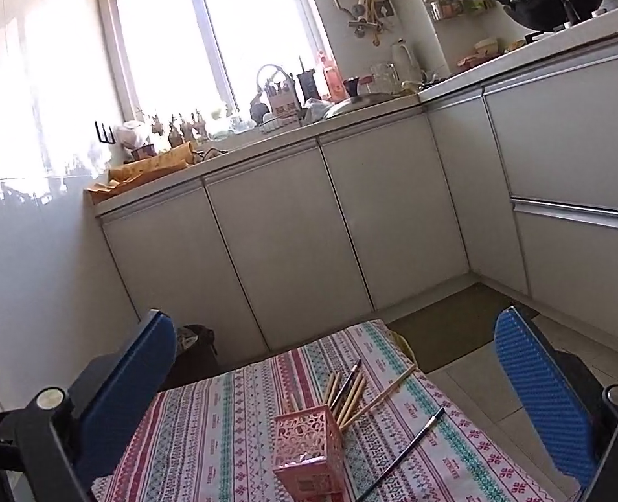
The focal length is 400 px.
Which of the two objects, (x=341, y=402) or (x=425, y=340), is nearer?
(x=341, y=402)

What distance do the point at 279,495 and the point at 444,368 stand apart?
0.762 metres

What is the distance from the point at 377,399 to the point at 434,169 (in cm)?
97.5

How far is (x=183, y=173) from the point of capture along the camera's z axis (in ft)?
4.006

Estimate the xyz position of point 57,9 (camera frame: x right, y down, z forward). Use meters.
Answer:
(-1.008, -0.889, 1.114)

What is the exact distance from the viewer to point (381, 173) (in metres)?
1.315

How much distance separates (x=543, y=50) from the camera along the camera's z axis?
1.991 feet

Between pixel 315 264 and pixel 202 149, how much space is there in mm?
742

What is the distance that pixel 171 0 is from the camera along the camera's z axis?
1.713 metres

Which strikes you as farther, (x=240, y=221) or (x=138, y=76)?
(x=138, y=76)

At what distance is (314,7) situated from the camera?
1.675m

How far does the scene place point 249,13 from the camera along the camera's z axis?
5.779 feet

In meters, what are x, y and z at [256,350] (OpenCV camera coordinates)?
(-0.188, 0.353, 1.383)

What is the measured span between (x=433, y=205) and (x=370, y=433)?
100.3 cm

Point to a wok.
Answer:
[558, 0]

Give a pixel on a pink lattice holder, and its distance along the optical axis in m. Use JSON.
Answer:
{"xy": [309, 453], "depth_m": 0.429}

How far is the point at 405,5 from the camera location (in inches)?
61.41

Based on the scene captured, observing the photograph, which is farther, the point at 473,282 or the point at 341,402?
the point at 473,282

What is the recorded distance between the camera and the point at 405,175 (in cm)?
132.6
